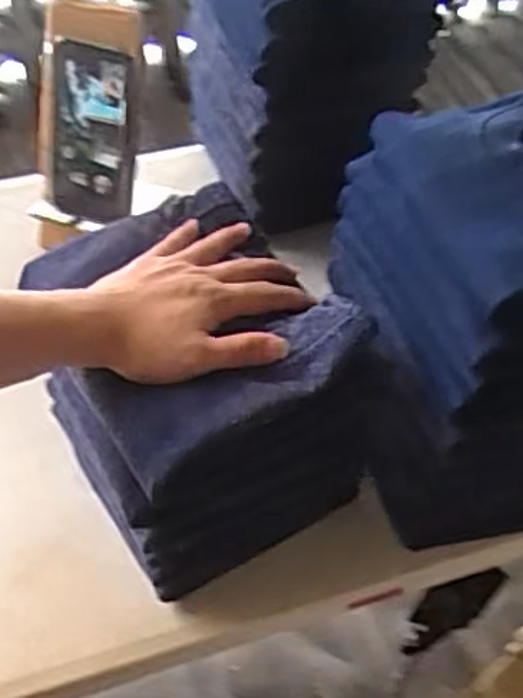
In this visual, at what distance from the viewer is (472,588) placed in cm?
89.9

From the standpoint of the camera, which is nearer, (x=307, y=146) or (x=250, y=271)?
(x=250, y=271)

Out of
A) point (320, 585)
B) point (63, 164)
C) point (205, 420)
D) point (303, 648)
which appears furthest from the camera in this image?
point (303, 648)

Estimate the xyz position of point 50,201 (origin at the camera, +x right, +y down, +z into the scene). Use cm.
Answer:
(-22.9, -15.8, 88.3)

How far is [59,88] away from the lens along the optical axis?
828 millimetres

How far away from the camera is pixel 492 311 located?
46.7 cm

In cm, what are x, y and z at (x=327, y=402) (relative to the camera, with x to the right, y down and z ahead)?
(4.3, 3.6, 52.5)

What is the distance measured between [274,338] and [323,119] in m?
0.417

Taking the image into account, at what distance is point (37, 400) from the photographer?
0.742 m

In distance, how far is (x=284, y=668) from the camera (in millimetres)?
1401

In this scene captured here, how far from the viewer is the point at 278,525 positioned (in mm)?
638

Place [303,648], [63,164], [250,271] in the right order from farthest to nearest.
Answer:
[303,648] → [63,164] → [250,271]

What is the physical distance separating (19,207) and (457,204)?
0.601 meters

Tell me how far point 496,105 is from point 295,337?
231 mm

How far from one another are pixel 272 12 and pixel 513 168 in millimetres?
306

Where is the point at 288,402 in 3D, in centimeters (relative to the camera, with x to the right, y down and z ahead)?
(1.7, 3.5, 51.3)

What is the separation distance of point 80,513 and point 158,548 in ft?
0.574

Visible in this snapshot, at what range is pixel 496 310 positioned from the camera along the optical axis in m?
0.465

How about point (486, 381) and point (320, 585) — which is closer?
point (486, 381)

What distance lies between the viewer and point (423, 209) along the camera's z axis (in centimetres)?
52.7

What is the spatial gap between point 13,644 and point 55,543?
9.5 centimetres

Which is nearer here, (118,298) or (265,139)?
(118,298)

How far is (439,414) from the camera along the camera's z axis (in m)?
0.536
